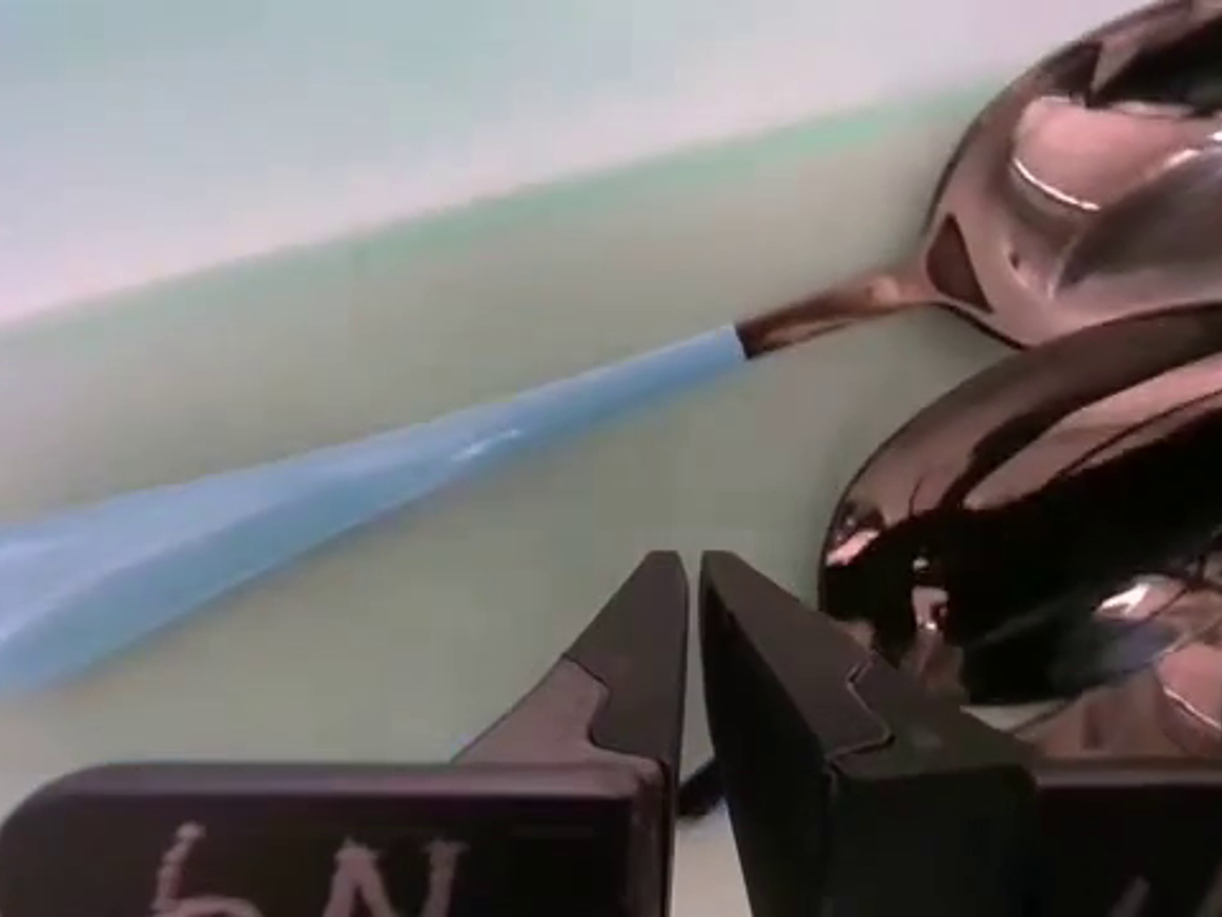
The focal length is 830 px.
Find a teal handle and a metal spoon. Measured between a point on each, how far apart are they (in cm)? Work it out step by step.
Teal handle: at (36, 597), depth ≈ 11.5 cm
Metal spoon: at (1083, 508), depth ≈ 10.1 cm
Difference in the image plane ≈ 13.9 cm
Depth difference = 11.5 - 10.1 = 1.4 cm
Total distance = √(difference in the image plane² + depth difference²) = √(13.9² + 1.4²) = 14.0 cm
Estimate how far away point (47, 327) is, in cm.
11.7
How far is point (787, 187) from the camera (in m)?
0.12
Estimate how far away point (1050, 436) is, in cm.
10.3
